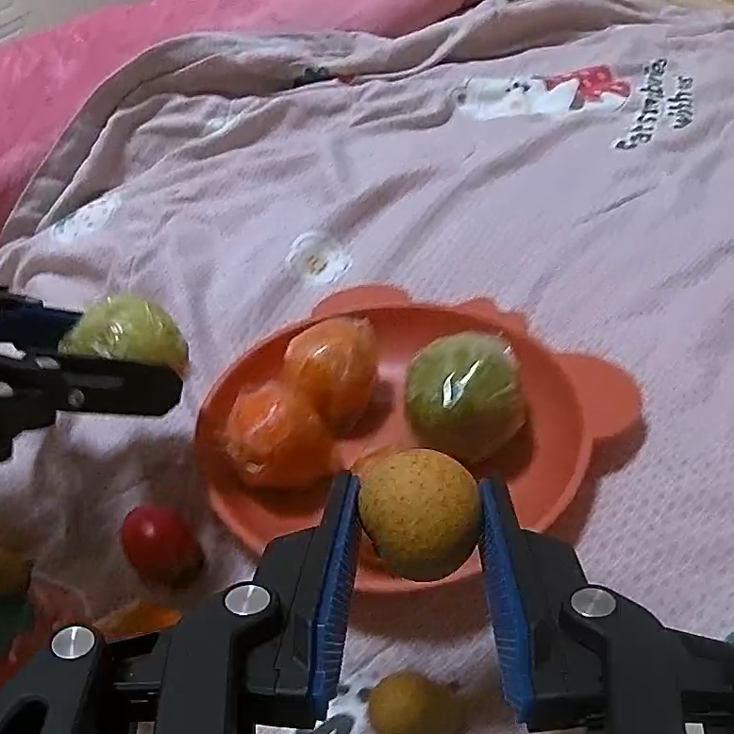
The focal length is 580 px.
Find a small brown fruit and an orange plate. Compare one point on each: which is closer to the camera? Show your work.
Small brown fruit: at (416, 511), depth ≈ 10.6 cm
Orange plate: at (557, 471), depth ≈ 18.6 cm
Comparison: 10.6 < 18.6
Answer: small brown fruit
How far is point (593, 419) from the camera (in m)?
0.19
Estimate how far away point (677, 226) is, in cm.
28.7
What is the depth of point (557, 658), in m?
0.07
